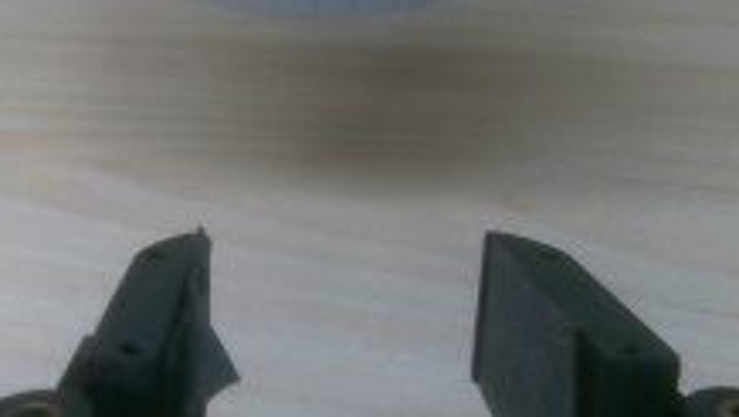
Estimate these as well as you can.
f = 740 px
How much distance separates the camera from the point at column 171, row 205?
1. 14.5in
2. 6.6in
2

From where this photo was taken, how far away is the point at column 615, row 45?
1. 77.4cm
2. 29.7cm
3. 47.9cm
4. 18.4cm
4

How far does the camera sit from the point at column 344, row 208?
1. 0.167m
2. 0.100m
1

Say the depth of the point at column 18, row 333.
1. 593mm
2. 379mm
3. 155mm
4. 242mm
3

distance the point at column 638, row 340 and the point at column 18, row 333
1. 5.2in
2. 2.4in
1

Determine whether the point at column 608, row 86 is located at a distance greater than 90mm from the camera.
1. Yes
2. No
1

